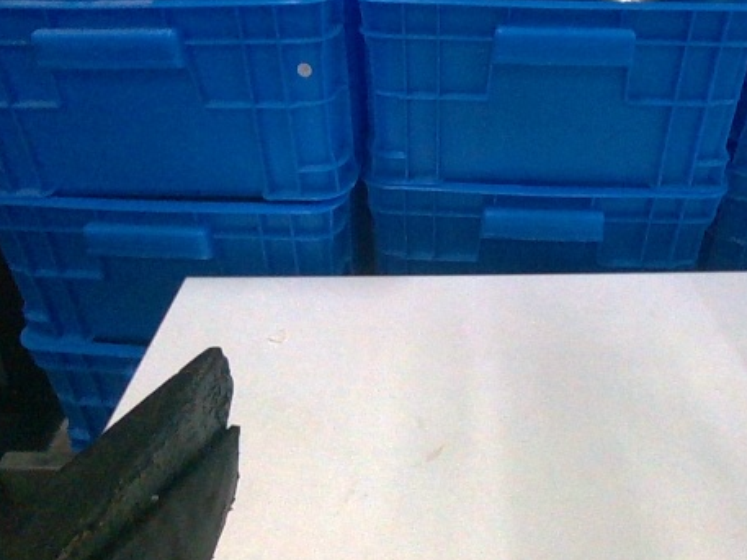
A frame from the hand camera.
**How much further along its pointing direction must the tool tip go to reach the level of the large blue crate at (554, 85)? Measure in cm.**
41.6

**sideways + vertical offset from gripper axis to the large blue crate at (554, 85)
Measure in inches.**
3.1 to the right, 4.4 down

